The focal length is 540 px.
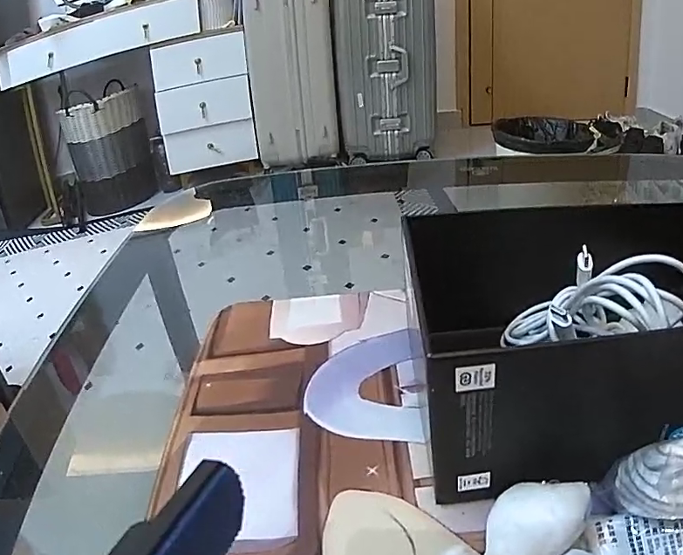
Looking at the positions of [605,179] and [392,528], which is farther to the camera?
[605,179]

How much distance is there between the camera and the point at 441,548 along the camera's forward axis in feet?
0.585

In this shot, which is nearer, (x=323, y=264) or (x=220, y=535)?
(x=220, y=535)

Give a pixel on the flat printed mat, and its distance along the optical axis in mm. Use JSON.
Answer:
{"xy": [263, 392], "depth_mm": 272}

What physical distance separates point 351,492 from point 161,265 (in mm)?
291

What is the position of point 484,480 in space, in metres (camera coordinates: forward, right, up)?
(0.187, 0.052, -0.077)

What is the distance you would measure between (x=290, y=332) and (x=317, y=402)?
0.066 metres

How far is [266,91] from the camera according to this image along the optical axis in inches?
69.68

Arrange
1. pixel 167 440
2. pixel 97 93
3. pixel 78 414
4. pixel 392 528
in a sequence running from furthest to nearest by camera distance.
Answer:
pixel 97 93 → pixel 78 414 → pixel 167 440 → pixel 392 528

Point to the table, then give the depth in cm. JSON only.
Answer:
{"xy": [89, 339], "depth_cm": 34.9}

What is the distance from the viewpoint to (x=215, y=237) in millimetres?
467

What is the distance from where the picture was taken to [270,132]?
1.846 metres

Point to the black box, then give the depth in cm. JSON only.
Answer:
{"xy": [612, 418], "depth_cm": 17.1}

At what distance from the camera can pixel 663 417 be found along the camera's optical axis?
0.563 feet

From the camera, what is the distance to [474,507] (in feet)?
0.630

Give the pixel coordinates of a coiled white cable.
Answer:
[604,296]

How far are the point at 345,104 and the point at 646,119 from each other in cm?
138.4

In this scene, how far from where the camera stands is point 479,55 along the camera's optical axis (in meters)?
2.198

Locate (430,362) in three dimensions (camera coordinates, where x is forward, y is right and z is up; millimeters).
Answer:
(160, 27, -26)

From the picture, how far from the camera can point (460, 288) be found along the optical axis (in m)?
0.275

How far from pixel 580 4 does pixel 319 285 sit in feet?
7.858
